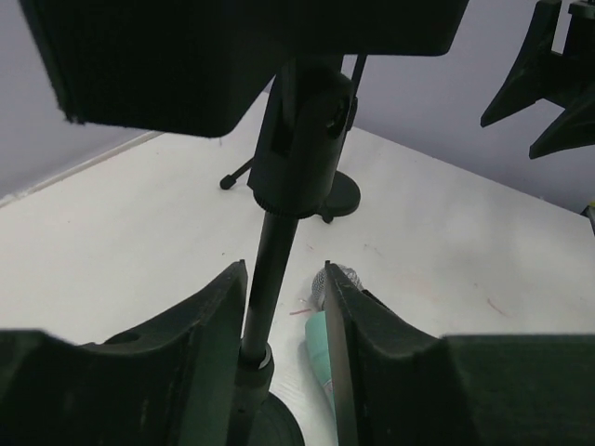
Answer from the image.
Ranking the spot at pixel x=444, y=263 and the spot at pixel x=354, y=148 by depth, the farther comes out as the spot at pixel x=354, y=148.
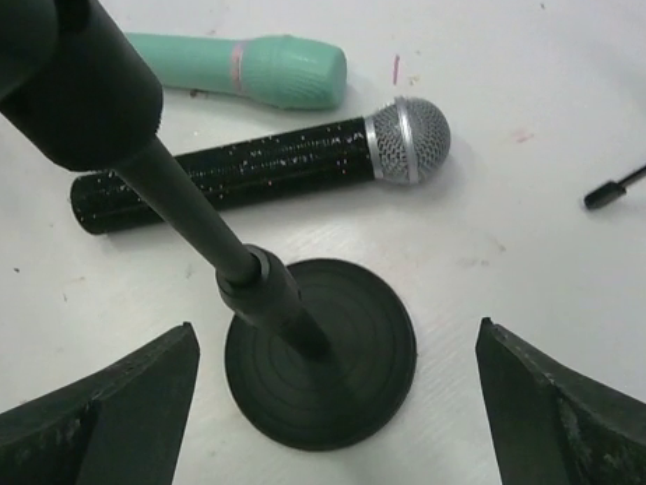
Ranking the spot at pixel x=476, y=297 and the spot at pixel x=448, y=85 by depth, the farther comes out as the spot at pixel x=448, y=85.
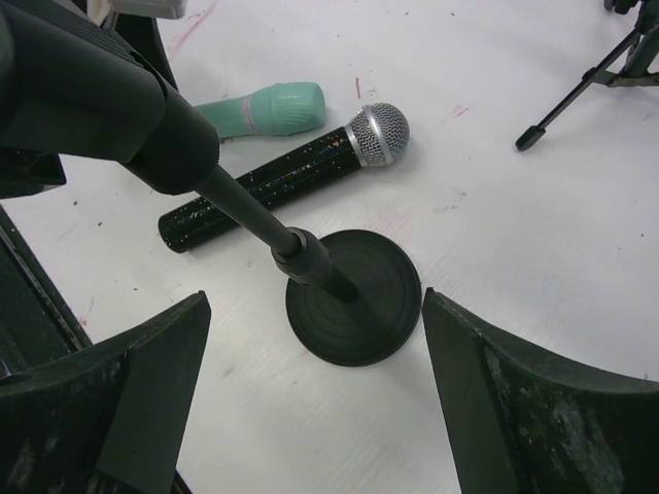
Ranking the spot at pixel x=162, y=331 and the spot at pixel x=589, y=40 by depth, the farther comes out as the spot at pixel x=589, y=40.
